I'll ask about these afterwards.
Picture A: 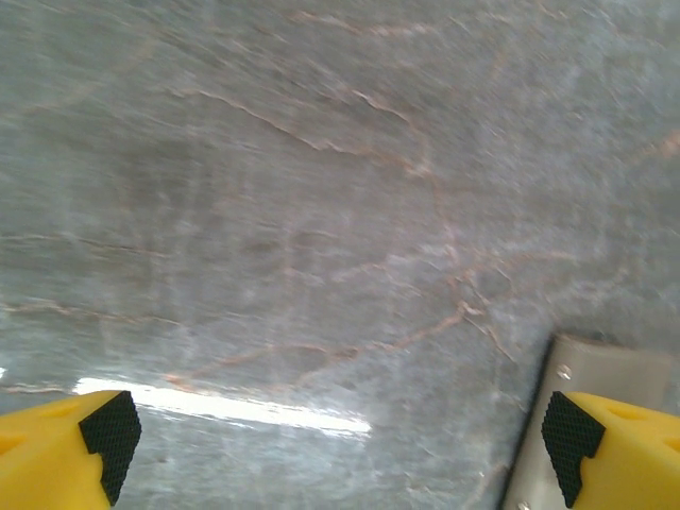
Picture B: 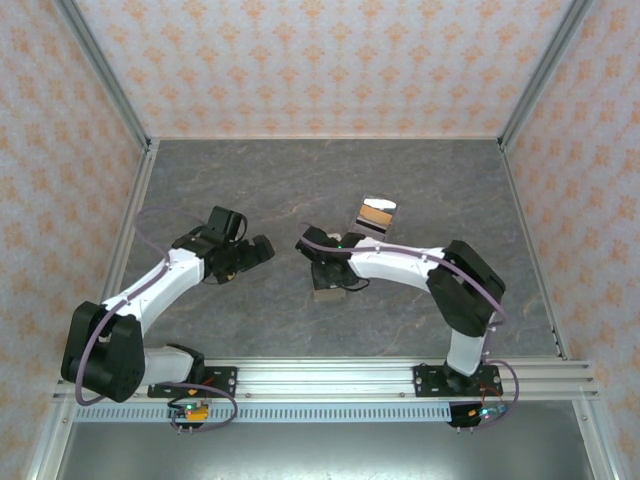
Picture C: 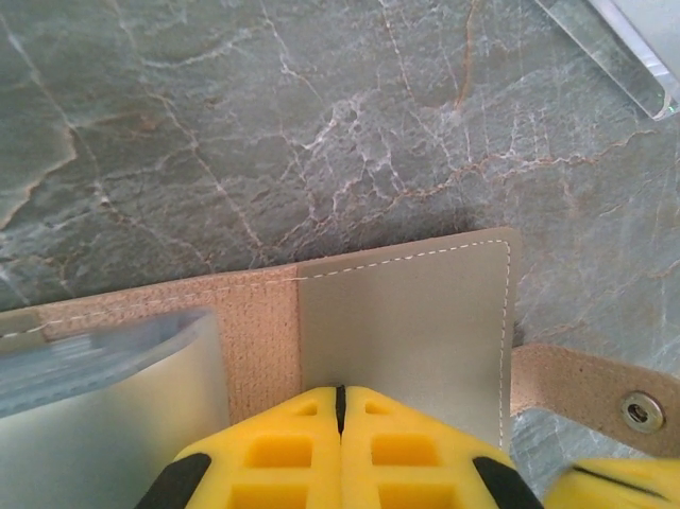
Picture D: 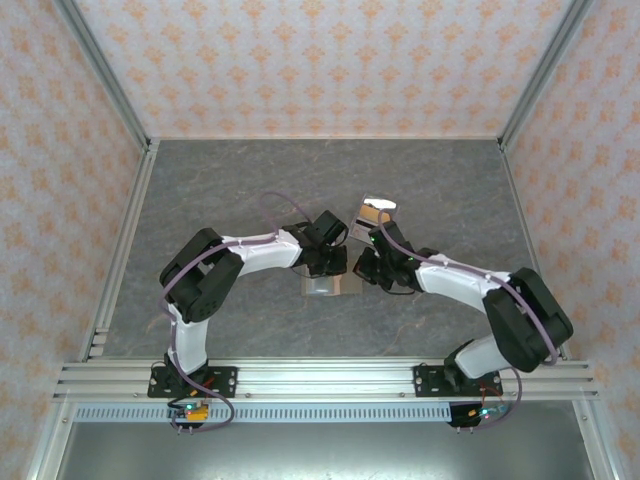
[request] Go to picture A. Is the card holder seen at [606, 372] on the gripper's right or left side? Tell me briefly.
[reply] Right, as far as I can tell.
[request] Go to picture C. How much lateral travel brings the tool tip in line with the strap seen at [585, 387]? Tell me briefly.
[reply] Probably 2.5 in to the right.
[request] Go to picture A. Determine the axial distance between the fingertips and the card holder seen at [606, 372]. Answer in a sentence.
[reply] That'd be 4.0 in.
